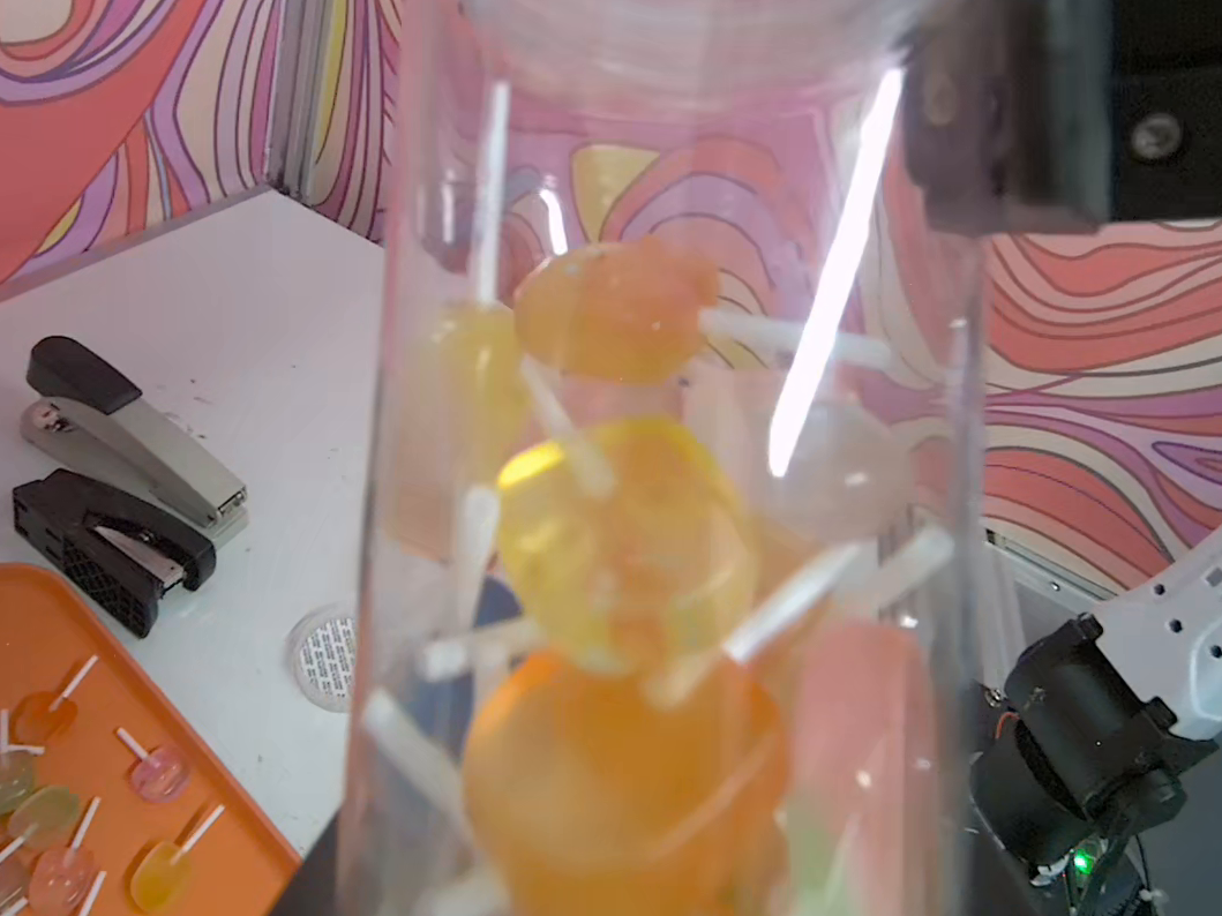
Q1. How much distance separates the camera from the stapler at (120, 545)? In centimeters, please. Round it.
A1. 42 centimeters

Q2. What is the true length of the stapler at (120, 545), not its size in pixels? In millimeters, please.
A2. 94 millimeters

